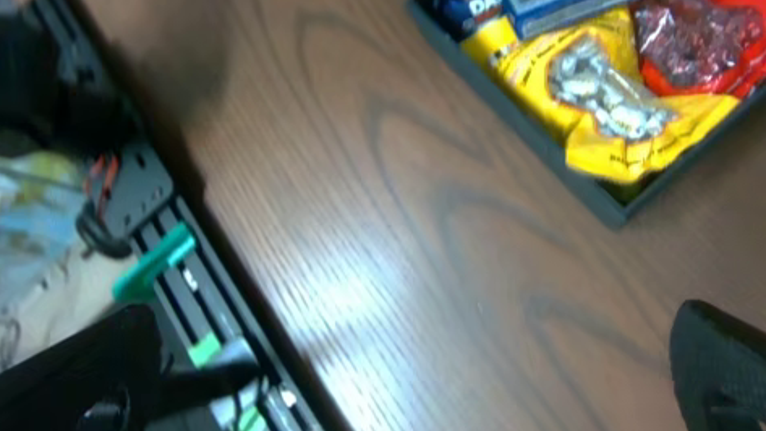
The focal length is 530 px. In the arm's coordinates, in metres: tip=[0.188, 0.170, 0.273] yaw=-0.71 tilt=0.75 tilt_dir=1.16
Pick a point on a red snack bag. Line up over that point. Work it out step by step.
Red snack bag: at (721, 31)
Where the gripper would land: (518, 314)
Gap right in the picture ≈ 0.130 m
Gap up in the picture ≈ 0.163 m
Picture right, in the arm's axes = (cos(yaw), sin(yaw)) = (cos(-0.71), sin(-0.71)) = (0.758, -0.652)
Picture up, in the arm's axes = (-sin(yaw), cos(yaw)) = (0.652, 0.758)
Move = gap right × picture right + gap up × picture up = 0.130 × (0.758, -0.652) + 0.163 × (0.652, 0.758) = (0.205, 0.039) m
New position = tip + move = (0.188, 0.170) + (0.205, 0.039) = (0.393, 0.209) m
Length of the move = √(0.205² + 0.039²) = 0.209 m
Lined up to begin with (within 0.02 m)? 0.209 ≥ 0.02, so no
